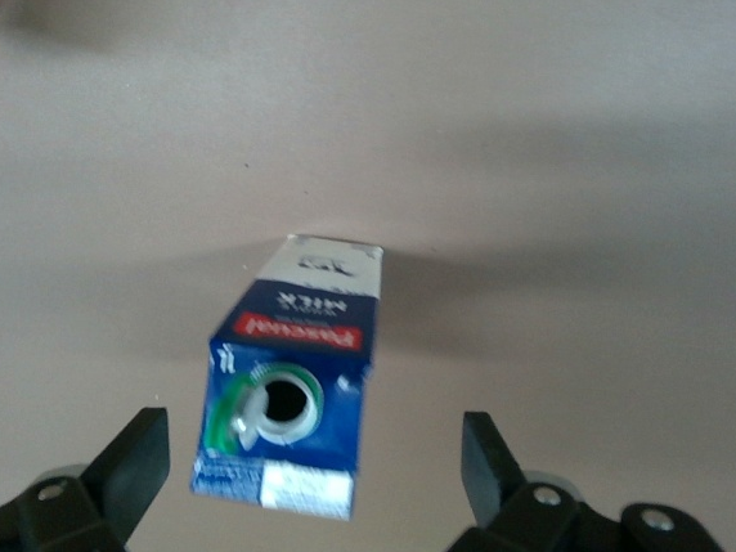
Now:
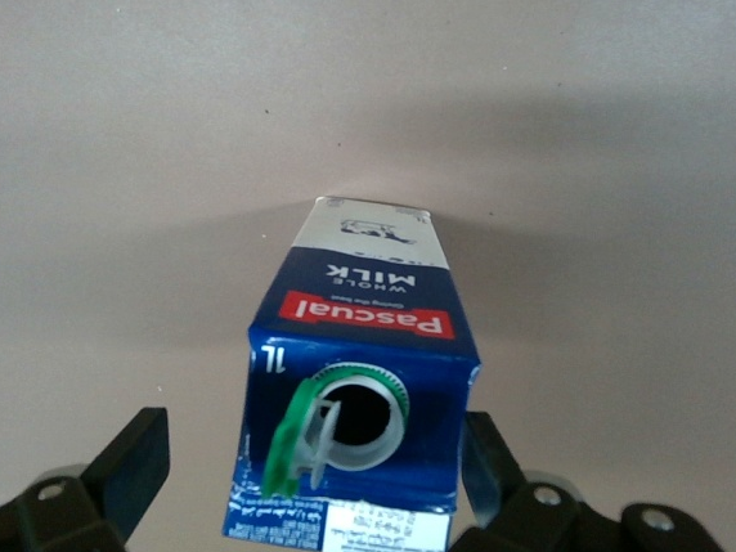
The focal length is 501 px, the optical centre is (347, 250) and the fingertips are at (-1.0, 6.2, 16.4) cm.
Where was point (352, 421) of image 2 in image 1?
[281, 407]
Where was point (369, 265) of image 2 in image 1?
[312, 294]
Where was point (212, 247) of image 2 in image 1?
[201, 276]
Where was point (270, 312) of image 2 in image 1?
[227, 329]
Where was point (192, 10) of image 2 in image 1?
[186, 86]
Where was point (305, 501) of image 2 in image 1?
[248, 466]
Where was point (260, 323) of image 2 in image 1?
[219, 337]
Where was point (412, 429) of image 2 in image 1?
[324, 413]
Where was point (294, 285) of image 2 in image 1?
[249, 308]
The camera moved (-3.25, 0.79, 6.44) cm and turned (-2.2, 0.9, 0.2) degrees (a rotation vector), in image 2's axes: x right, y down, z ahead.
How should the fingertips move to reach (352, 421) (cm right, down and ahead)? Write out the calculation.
Match in image 1: (281, 407)
Lens distortion: small
Without the rotation = (281, 407) rotated by (2.2, -0.9, -0.2) degrees = (274, 387)
Shift in x = 274 - 352 = -78 px
Pixels from centre = 274 - 347 = -73 px
Depth = (focal length * move right - pixels from centre * move ahead) / shift = (501 * (-3.25) - (-73) * 6.44) / (-78) = (-1628.25 - (-470.12)) / (-78) = -1158.13 / (-78) = 14.8 cm
Right of the camera = (x - centre x) * depth / focal length = (352 - 347) * 14.8 / 501 = 0.1 cm
Down from the camera = (y - centre y) * depth / focal length = (421 - 250) * 14.8 / 501 = 5.1 cm
Offset = (right, down, depth) - fingertips = (0.1, 5.1, 14.8) - (-1.0, 6.2, 16.4) = (1.1, -1.1, -1.6) cm
Would closing now pinch that exact spot? maybe
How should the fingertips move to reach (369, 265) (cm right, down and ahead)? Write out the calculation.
Match in image 1: (312, 294)
Lens distortion: small
Without the rotation = (312, 294) rotated by (2.2, -0.9, -0.2) degrees = (304, 275)
Shift in x = 304 - 369 = -65 px
Pixels from centre = 304 - 347 = -43 px
Depth = (focal length * move right - pixels from centre * move ahead) / shift = (501 * (-3.25) - (-43) * 6.44) / (-65) = (-1628.25 - (-276.92)) / (-65) = -1351.33 / (-65) = 20.8 cm
Right of the camera = (x - centre x) * depth / focal length = (369 - 347) * 20.8 / 501 = 0.9 cm
Down from the camera = (y - centre y) * depth / focal length = (265 - 250) * 20.8 / 501 = 0.6 cm
Offset = (right, down, depth) - fingertips = (0.9, 0.6, 20.8) - (-1.0, 6.2, 16.4) = (1.9, -5.6, 4.4) cm
Would closing now pinch that exact spot? no
